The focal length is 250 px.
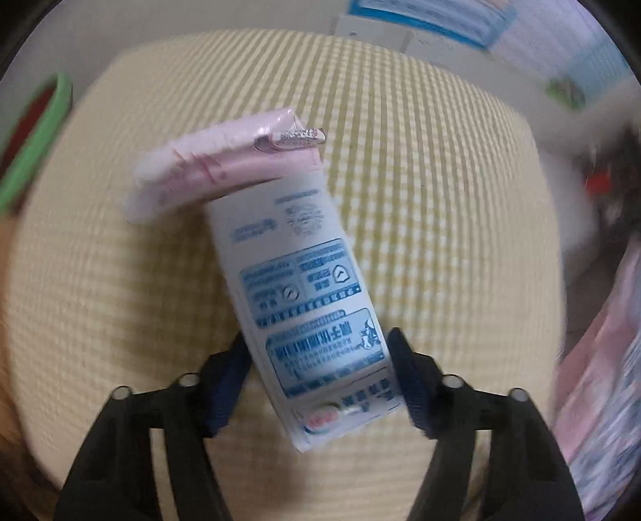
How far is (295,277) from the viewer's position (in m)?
0.085

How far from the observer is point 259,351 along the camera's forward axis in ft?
0.264

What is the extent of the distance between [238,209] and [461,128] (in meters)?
0.186

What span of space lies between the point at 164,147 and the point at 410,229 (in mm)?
133

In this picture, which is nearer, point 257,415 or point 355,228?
point 257,415

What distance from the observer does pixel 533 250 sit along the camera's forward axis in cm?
14.6

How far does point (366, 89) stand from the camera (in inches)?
5.95

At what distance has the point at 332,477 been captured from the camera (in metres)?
0.095

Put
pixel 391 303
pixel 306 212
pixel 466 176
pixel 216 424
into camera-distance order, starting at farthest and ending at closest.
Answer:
pixel 466 176 > pixel 391 303 > pixel 306 212 > pixel 216 424

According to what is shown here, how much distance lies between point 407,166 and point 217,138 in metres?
0.108

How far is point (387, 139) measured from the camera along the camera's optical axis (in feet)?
0.466

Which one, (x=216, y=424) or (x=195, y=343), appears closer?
(x=216, y=424)

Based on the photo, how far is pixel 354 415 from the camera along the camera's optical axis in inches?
3.23

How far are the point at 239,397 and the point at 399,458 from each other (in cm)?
9.5

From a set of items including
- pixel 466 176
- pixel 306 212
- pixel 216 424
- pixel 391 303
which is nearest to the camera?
pixel 216 424

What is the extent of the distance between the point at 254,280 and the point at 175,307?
0.055 m

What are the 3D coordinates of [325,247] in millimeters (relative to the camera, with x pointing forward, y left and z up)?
(89, -2, 5)

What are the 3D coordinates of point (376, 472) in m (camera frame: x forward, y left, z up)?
(0.099, -0.032, -0.117)

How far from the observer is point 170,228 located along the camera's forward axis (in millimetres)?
111

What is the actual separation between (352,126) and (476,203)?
98 mm

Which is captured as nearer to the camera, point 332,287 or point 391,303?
point 332,287

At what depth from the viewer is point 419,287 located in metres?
0.124

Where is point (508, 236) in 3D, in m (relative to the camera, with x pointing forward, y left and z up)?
(0.143, -0.137, 0.019)
